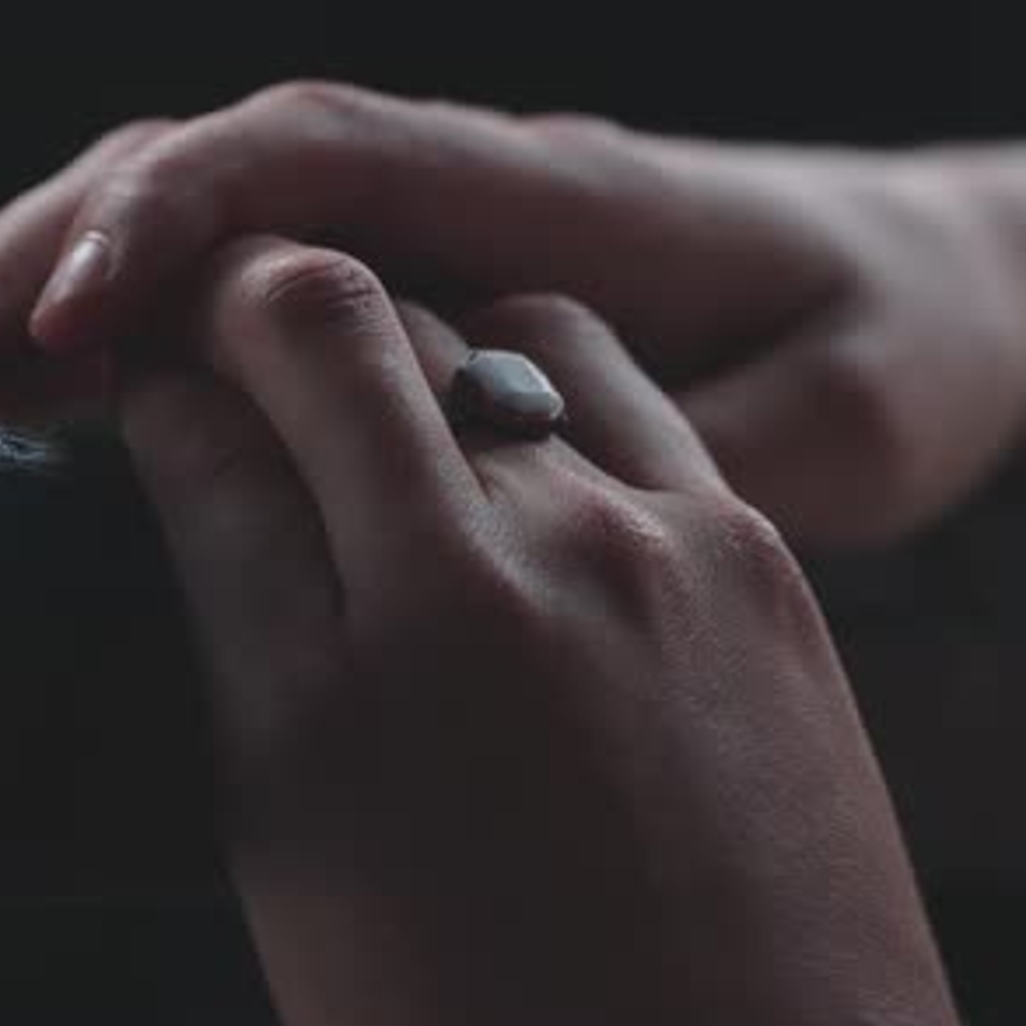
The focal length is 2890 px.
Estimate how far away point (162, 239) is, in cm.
41.5
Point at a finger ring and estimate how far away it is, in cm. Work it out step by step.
Pixel: (505, 397)
Edges: (453, 379), (565, 414)
Size in pixels = sqrt((565 - 453)^2 + (414 - 379)^2) = 117 px
Physical size ≈ 1.6 cm
Depth = focal length * physical size / size in pixels = 2890 * 1.6 / 117 = 39.5 cm
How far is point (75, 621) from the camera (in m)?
0.371
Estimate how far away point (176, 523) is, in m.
0.387
